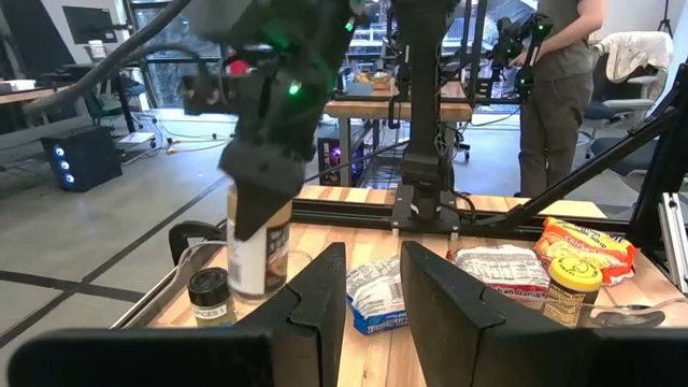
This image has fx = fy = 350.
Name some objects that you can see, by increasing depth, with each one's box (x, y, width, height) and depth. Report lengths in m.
1. yellow-lidded jar: [543, 257, 60, 71], 0.363 m
2. small black-lidded spice jar: [187, 268, 49, 59], 0.370 m
3. blue white food packet: [346, 258, 61, 77], 0.449 m
4. red white food packet: [447, 245, 102, 54], 0.474 m
5. orange noodle packet: [535, 217, 101, 68], 0.523 m
6. black office chair: [582, 52, 76, 107], 2.774 m
7. white cloth: [597, 31, 76, 69], 2.951 m
8. black computer tower: [41, 126, 82, 66], 3.080 m
9. black monitor: [62, 6, 55, 38], 3.462 m

